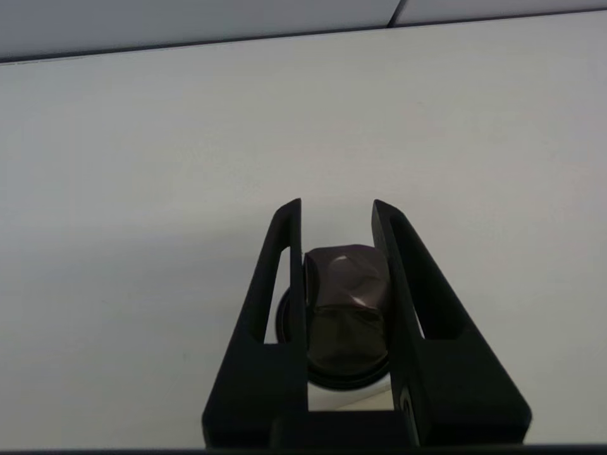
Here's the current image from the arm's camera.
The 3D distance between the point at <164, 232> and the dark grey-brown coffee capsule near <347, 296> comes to 0.14 m.
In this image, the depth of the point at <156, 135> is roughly 0.21 m.
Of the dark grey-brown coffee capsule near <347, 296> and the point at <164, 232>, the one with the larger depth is the point at <164, 232>.
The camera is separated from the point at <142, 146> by 0.21 m.
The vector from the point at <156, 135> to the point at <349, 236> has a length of 0.11 m.
